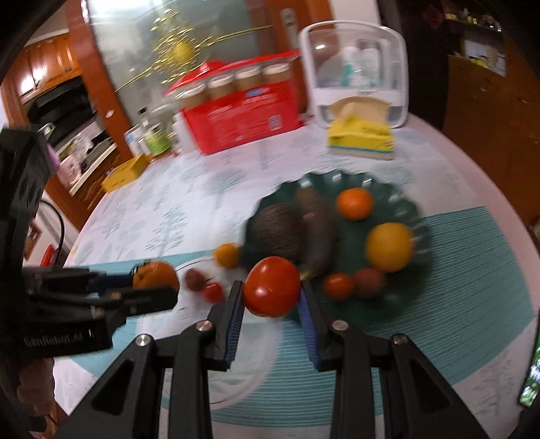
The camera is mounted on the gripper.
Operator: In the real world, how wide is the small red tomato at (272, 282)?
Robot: 32mm
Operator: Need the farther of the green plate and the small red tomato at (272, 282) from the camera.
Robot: the green plate
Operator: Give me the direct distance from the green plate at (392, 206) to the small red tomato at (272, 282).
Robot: 229mm
